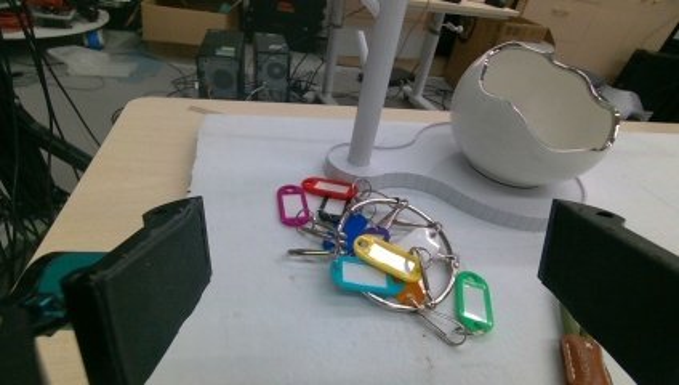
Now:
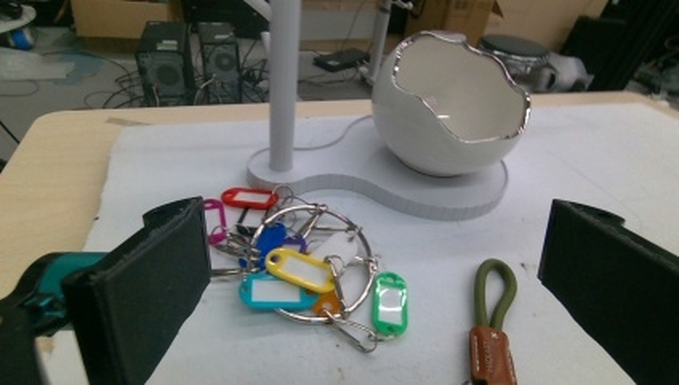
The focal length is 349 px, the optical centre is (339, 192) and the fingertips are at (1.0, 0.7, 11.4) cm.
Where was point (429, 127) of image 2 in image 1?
[515, 133]
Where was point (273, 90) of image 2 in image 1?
[364, 86]
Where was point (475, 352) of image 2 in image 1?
[569, 360]
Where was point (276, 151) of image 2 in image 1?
[357, 146]
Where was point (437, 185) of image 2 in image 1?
[513, 194]
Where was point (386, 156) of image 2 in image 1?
[460, 162]
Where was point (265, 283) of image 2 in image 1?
[353, 265]
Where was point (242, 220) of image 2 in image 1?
[324, 207]
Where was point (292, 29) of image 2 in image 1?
[396, 28]
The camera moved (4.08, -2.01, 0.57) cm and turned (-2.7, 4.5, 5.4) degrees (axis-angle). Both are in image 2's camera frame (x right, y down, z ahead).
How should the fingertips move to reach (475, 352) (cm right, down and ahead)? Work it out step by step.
In image 1: (569, 360)
Lens distortion: small
Without the rotation = (569, 360) rotated by (2.7, -4.5, -5.4) degrees = (540, 313)
Disparity in x = 540 - 475 = 65 px
Pixels from centre = 540 - 339 = 201 px
Depth = (focal length * move right - pixels from centre * move ahead) / disparity = (349 * 4.08 - 201 * 0.57) / 65 = (1423.92 - 114.57) / 65 = 1309.35 / 65 = 20.1 cm
Right of the camera ≈ 7.9 cm
Down from the camera ≈ 9.3 cm
Offset = (right, down, depth) - fingertips = (7.9, 9.3, 20.1) - (1.0, 0.7, 11.4) = (6.9, 8.6, 8.7) cm
Between the fingers? no
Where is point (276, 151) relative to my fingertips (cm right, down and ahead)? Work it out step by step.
In image 1: (357, 146)
Lens distortion: small
Without the rotation = (357, 146) rotated by (2.7, -4.5, -5.4) degrees = (324, 129)
Disparity in x = 324 - 276 = 48 px
Pixels from centre = 324 - 339 = -15 px
Depth = (focal length * move right - pixels from centre * move ahead) / disparity = (349 * 4.08 - (-15) * 0.57) / 48 = (1423.92 - (-8.55)) / 48 = 1432.47 / 48 = 29.8 cm
Right of the camera = (x - centre x) * depth / focal length = (276 - 339) * 29.8 / 349 = -5.4 cm
Down from the camera = (y - centre y) * depth / focal length = (151 - 192) * 29.8 / 349 = -3.5 cm
Offset = (right, down, depth) - fingertips = (-5.4, -3.5, 29.8) - (1.0, 0.7, 11.4) = (-6.4, -4.2, 18.4) cm
Between the fingers? no
